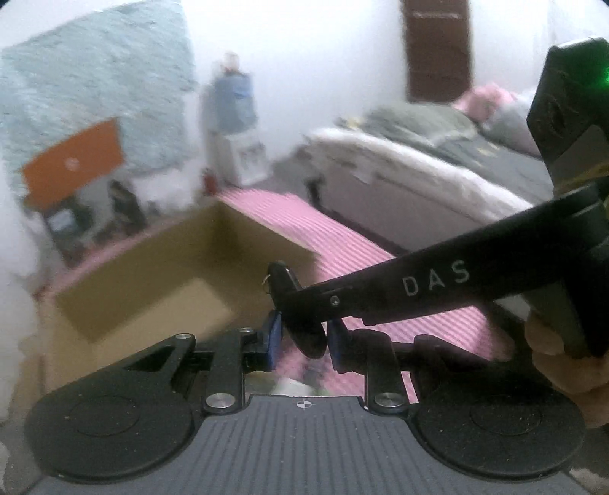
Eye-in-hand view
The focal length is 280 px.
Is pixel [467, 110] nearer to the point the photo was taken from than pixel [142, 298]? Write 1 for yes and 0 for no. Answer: 0
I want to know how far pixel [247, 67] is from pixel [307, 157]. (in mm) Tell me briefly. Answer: Straight line: 825 millimetres.
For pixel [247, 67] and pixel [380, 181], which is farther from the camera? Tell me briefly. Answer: That's pixel [247, 67].
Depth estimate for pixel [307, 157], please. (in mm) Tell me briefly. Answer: 2108 millimetres or so.
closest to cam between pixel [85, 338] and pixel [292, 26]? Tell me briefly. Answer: It's pixel [85, 338].
